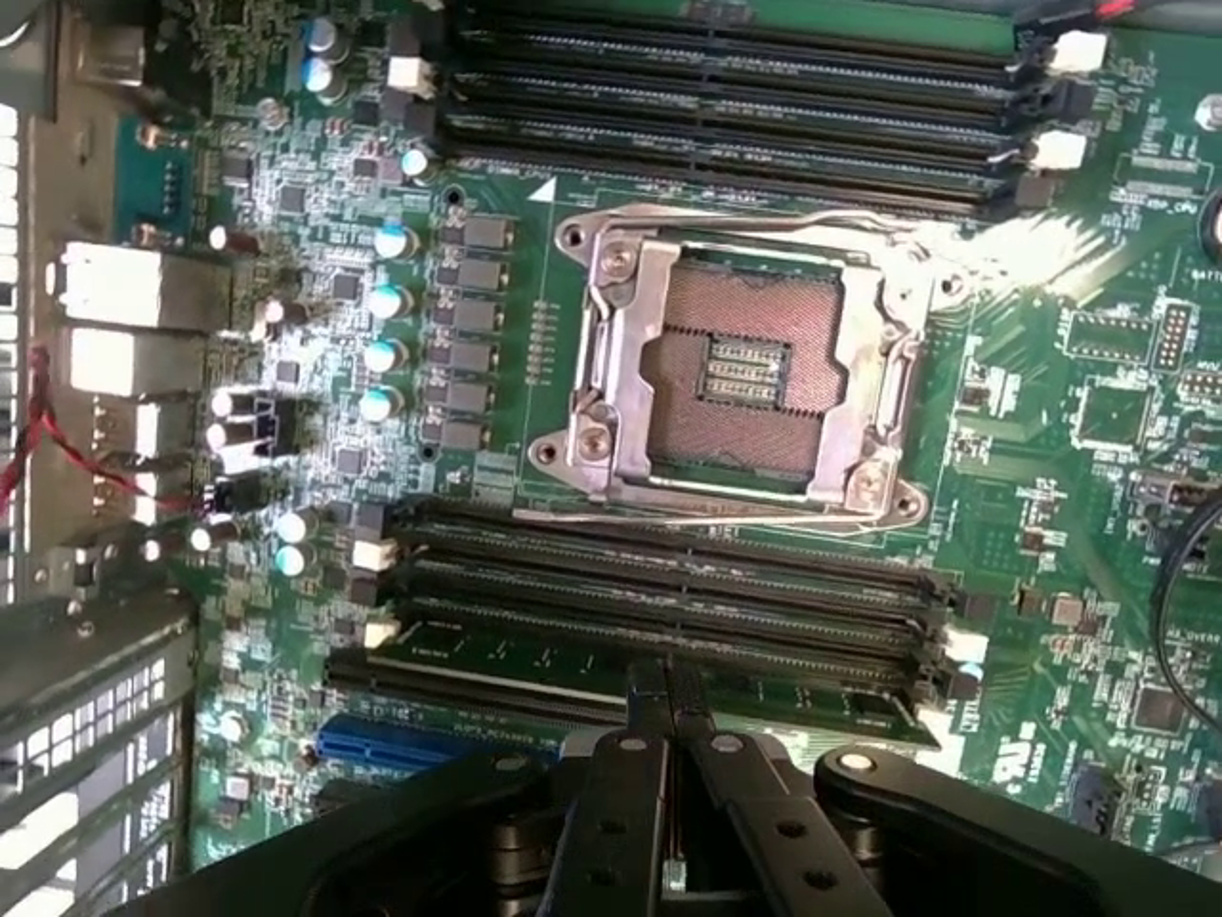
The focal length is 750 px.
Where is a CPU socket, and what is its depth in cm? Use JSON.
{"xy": [749, 358], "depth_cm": 18.9}
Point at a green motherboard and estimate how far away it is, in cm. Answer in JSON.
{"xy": [1062, 425], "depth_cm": 18.5}
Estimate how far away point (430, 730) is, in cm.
21.3
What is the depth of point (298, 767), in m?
0.21
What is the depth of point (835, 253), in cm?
18.2
